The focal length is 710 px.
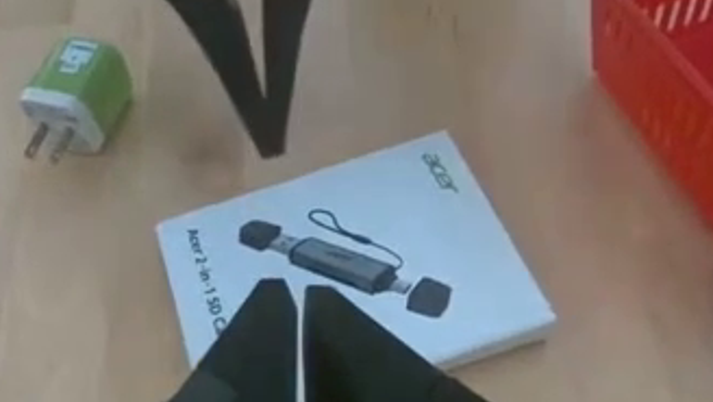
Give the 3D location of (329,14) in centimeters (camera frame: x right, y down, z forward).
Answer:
(-1.4, -8.8, 33.9)

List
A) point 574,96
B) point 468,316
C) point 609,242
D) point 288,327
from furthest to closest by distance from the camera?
point 574,96 → point 609,242 → point 468,316 → point 288,327

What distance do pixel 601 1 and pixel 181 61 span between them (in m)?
0.178

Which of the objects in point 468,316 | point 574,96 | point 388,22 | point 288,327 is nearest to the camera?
point 288,327

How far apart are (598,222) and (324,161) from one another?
0.341ft

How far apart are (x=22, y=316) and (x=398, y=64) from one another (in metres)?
0.189

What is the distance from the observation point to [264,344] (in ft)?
0.266

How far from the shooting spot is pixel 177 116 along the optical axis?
1.018ft

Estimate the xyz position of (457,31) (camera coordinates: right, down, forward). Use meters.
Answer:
(0.043, -0.075, 0.327)

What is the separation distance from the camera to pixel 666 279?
10.15 inches

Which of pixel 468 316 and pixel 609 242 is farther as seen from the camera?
pixel 609 242

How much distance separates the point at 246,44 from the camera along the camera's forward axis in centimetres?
22.4

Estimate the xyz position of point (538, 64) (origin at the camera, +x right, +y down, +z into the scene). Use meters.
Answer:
(0.074, -0.057, 0.314)

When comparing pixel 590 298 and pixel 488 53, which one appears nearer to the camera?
pixel 590 298

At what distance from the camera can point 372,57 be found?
1.057ft

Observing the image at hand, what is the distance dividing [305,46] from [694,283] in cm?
18.2

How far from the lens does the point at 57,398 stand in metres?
0.240

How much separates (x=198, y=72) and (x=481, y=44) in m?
0.126

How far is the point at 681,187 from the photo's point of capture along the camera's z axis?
27.2 cm

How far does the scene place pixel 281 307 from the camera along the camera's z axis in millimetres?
94

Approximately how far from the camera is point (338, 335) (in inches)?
3.47

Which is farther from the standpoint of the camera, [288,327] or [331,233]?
[331,233]

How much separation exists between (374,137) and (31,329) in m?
0.155
